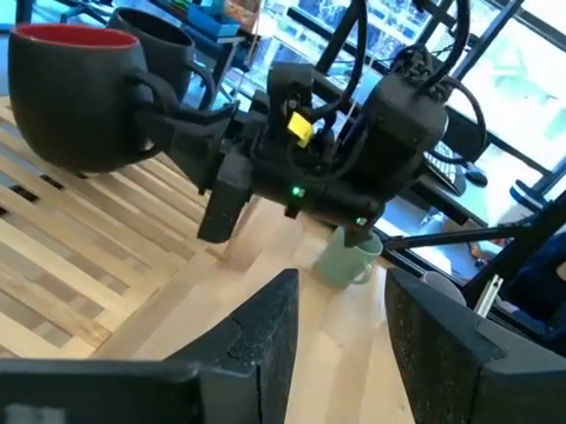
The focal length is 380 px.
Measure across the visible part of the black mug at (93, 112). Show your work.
Real size ~ 13.3 cm
Opposite edges: (93, 28), (93, 172)
Size in the image = 172 - 28 = 144 px
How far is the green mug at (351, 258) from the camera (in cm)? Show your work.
Real size ~ 8.8 cm
Opposite edges: (326, 247), (371, 267)
Size in the image = sqrt((371 - 326)**2 + (267 - 247)**2) = 49 px
Distance = focal length * real size / size in the image = 380 * 8.8 / 49 = 68.2 cm
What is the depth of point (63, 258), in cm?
27.9
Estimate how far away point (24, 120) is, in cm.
30.4
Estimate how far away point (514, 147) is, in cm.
335.1
